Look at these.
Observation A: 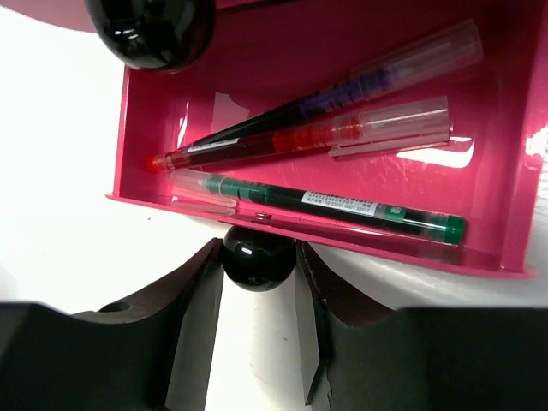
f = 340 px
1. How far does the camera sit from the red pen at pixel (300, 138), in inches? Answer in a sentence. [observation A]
The camera is 5.5 in from the red pen at pixel (300, 138).
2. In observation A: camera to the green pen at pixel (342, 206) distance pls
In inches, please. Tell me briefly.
5.0 in.
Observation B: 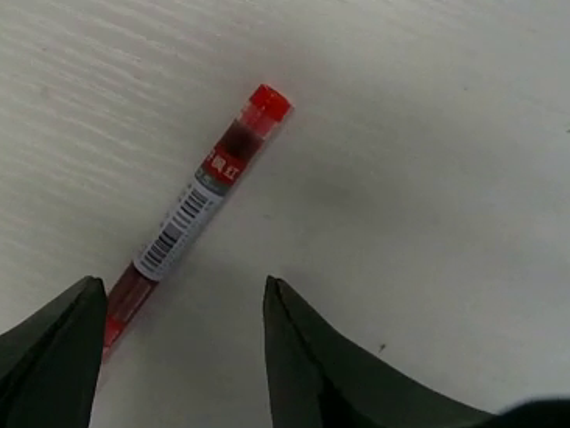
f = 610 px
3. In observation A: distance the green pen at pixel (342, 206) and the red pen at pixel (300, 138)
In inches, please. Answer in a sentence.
The distance is about 1.4 in.
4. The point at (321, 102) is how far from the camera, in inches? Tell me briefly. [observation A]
Around 5.3 in.
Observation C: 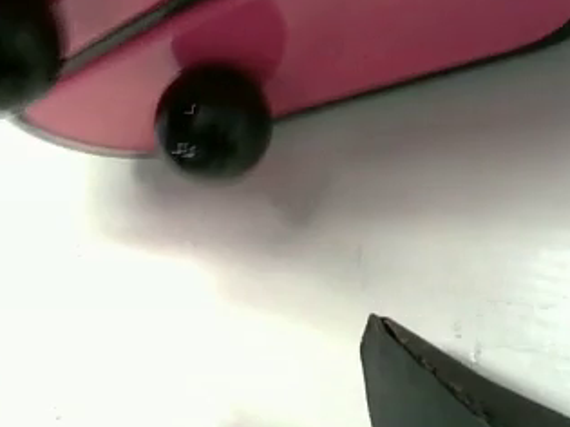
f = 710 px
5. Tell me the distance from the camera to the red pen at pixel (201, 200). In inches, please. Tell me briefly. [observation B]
Around 6.1 in.
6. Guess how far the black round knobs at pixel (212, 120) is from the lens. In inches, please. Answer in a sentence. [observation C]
I'd say 6.9 in.
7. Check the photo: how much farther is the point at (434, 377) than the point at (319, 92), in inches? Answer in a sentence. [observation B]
My estimate is 1.1 in.
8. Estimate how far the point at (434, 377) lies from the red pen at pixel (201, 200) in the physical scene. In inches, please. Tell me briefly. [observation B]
Around 3.4 in.
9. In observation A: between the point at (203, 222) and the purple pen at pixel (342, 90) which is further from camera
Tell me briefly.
The point at (203, 222), by depth.
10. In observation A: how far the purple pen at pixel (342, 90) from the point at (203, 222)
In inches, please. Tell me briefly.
roughly 4.5 in
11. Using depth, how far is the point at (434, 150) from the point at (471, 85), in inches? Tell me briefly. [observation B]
Best guess: 0.7 in.
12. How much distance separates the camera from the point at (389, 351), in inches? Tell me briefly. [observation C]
Somewhere near 5.3 in.
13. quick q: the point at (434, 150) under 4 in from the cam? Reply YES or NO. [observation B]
NO
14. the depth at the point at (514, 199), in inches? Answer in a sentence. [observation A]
Its depth is about 3.6 in.
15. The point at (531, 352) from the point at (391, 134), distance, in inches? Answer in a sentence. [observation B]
That's roughly 3.0 in.
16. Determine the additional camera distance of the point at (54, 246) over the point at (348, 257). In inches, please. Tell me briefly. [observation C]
By about 4.8 in.
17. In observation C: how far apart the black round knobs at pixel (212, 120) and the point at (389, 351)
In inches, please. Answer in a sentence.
It's about 2.9 in.
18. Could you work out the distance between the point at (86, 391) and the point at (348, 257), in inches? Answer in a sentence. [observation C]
The distance is about 5.1 in.
